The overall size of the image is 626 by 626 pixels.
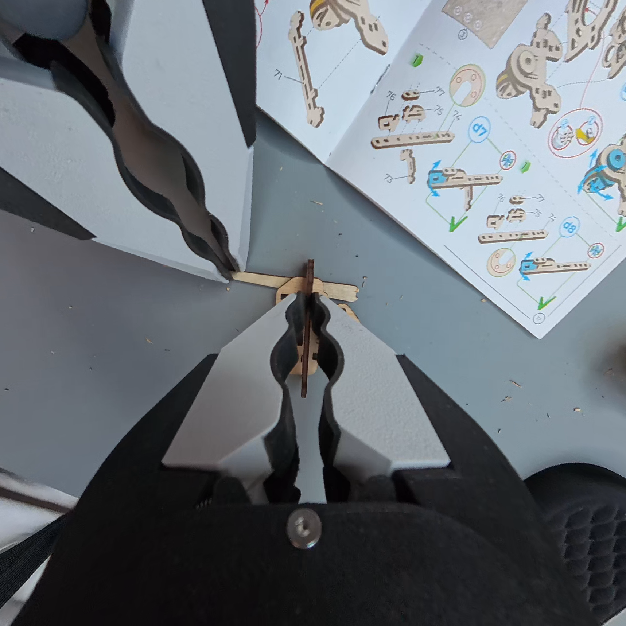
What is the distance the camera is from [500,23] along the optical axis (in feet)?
0.410

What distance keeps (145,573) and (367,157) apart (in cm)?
15.6

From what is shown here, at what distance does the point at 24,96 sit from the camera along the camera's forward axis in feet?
0.214

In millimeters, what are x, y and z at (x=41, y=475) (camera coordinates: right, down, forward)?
(-184, 110, 191)

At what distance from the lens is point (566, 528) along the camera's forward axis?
0.185 metres

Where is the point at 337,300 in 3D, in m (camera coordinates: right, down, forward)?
(0.013, -0.006, 0.163)

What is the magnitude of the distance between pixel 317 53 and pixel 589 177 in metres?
0.138

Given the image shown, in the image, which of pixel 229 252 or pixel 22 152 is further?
pixel 229 252

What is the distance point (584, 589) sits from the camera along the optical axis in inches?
7.91

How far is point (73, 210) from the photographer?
0.085 m

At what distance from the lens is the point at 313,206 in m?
0.149

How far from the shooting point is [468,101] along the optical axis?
0.436 feet

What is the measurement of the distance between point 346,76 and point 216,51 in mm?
72

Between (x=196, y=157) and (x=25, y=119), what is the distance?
39mm

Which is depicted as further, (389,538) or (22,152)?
(22,152)

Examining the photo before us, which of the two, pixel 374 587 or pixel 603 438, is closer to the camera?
pixel 374 587

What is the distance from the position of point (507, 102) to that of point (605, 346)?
14.4cm

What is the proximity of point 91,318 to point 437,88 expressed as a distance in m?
0.207

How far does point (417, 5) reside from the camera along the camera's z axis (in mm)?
125

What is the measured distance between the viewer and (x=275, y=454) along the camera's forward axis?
0.071 metres

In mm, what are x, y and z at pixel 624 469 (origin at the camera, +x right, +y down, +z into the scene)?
(207, 105, 195)

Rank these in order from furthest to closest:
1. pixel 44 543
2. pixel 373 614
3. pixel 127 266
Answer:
1. pixel 44 543
2. pixel 127 266
3. pixel 373 614

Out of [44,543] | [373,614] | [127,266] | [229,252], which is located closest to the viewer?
[373,614]
